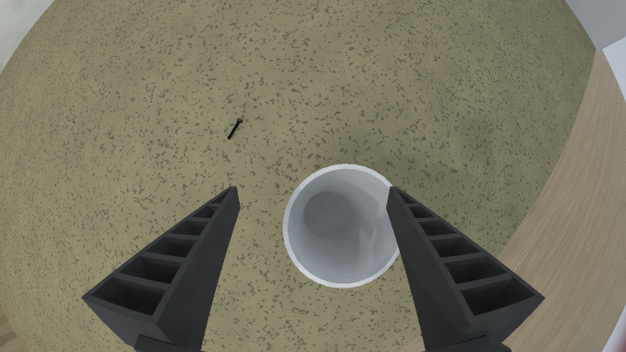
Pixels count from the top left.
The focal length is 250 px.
Give the two-axis move, ignoring depth, that centers the gripper on the cup. (Unit: inches)
Answer: The alignment correction needed for the cup in the gripper frame is 1.1 in to the right and 3.8 in down.
How far up or down in the gripper frame must the TCP shift to be aligned with the surface at (58, 246)? (Unit: inches)
Answer: On the wrist cam picture, the surface at (58, 246) is away from where the fingers aim, vertically, by 5.4 in down.
What distance along the pointing axis separates the jaws from the bolt? (Unit: inches)
Answer: Along where the gripper points, the separation between its tips and the bolt is 5.7 in.
For the bolt, what's the left/right correction for the gripper? (Unit: inches)
Answer: Compared with the fingertips, the bolt sits off to the side by 3.3 in to the left.
to reach the surface at (230, 257) do the jaws go right?
Answer: Nope
Up or down, and how much, to bring the fingers in line with the surface at (230, 257) in the wrist camera picture? (Unit: inches)
Answer: For the arm to point straight at the surface at (230, 257), its up/down shift in the gripper's own frame is 5.0 in down.
Does the end effector have to travel left to line up with the surface at (495, 162)?
Answer: Nope
How far must the jaws travel forward to reach the level of the cup? (Unit: inches)
Answer: Along where the gripper points, the separation between its tips and the cup is 3.7 in.
